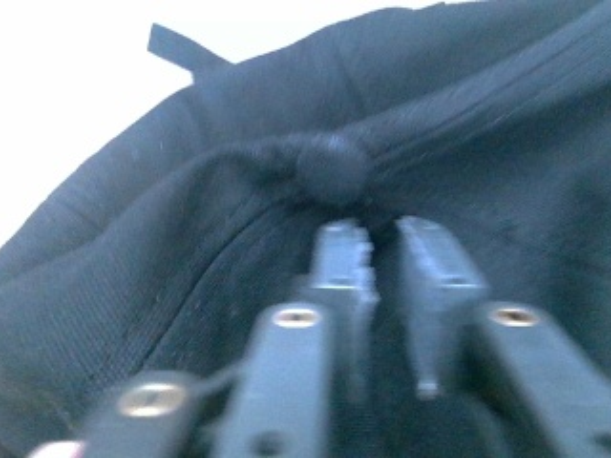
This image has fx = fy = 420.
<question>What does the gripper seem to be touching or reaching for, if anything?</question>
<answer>Dark cloth, at or near its button</answer>
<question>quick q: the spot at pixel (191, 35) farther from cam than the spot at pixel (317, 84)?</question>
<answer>Yep.</answer>
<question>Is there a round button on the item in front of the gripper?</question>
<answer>Yes, there is.</answer>
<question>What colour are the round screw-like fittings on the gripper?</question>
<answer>They are a brassy gold colour with pale centres.</answer>
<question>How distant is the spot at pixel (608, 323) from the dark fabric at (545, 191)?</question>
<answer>As the crow flies, the dark fabric at (545, 191) to the spot at pixel (608, 323) is 41 mm.</answer>
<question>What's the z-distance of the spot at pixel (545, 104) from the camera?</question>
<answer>In camera coordinates, the spot at pixel (545, 104) has a depth of 112 mm.</answer>
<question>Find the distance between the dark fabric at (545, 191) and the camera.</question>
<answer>The estimated depth of the dark fabric at (545, 191) from the camera is 122 mm.</answer>
